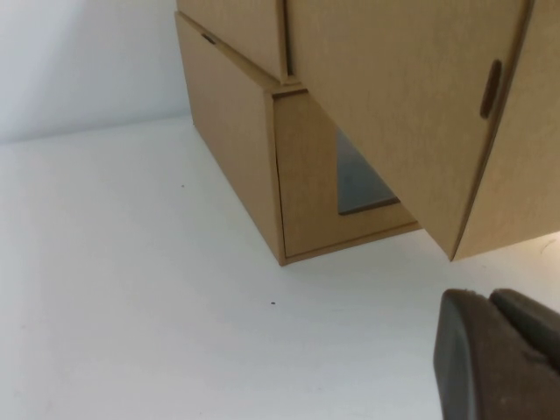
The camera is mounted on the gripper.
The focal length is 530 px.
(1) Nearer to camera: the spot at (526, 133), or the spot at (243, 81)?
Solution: The spot at (526, 133).
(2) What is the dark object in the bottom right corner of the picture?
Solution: It looks like part of the gripper that the camera is mounted on.
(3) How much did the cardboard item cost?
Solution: The photo can't tell us that.
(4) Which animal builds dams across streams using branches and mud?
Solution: Beavers build dams across streams using branches and mud.
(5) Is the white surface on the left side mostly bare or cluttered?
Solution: Mostly bare.
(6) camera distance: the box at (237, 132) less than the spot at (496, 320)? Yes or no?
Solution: No.
